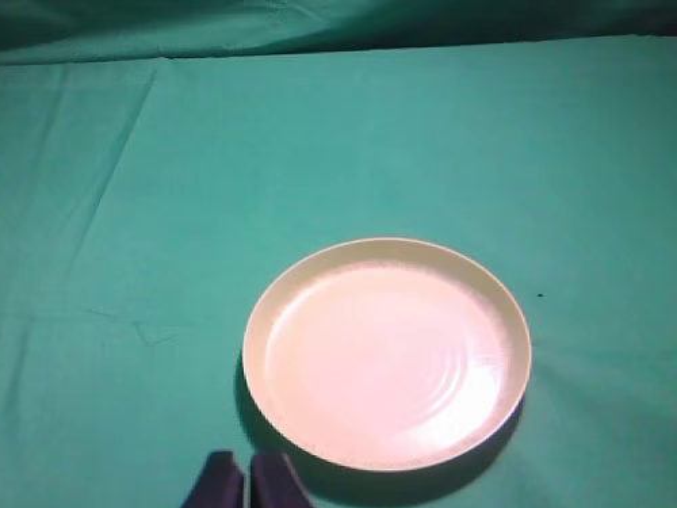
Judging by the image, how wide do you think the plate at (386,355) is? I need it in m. around 0.186 m
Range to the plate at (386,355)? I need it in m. around 0.461 m
